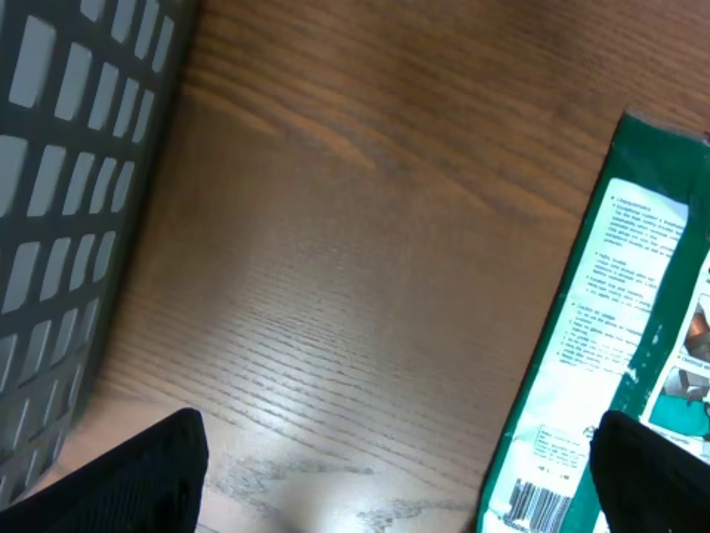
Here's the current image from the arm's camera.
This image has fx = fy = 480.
Q1. Where should a robot be, left or right of the green pack, to push it away from the side edge of the picture it's nearest?
A1. Right.

Q2. Swinging the camera to the left, is the green pack lost from view later or earlier than the middle of the current shot?
A2. Earlier.

